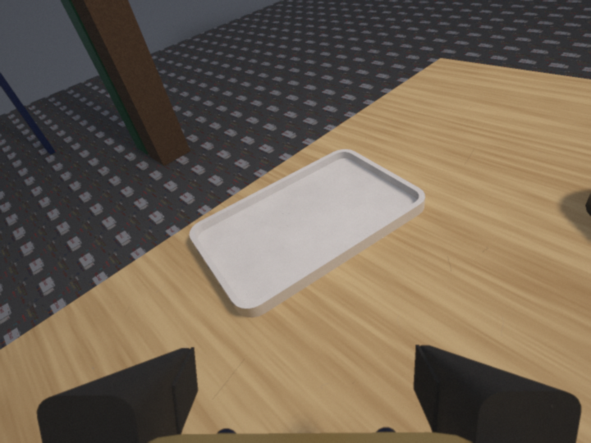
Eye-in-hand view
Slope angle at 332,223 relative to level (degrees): 0 degrees
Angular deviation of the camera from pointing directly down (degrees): 49 degrees
